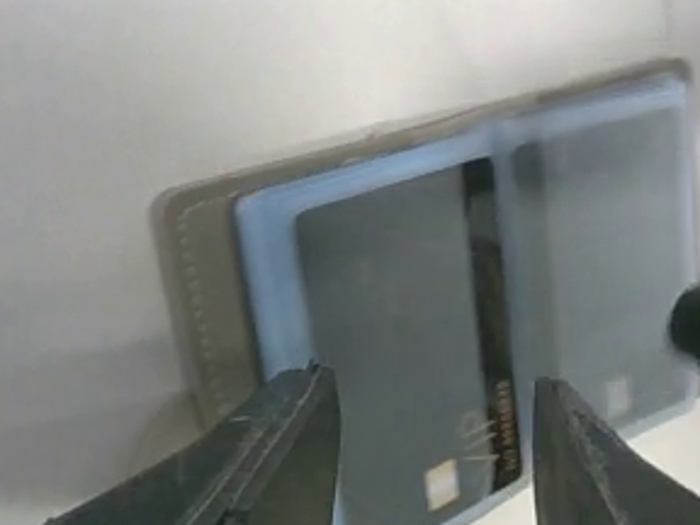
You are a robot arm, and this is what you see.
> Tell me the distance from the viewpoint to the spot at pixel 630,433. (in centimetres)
25.8 centimetres
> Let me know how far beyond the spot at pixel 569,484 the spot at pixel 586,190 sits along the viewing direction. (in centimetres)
13.5 centimetres
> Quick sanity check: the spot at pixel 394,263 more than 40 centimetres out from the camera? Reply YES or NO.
NO
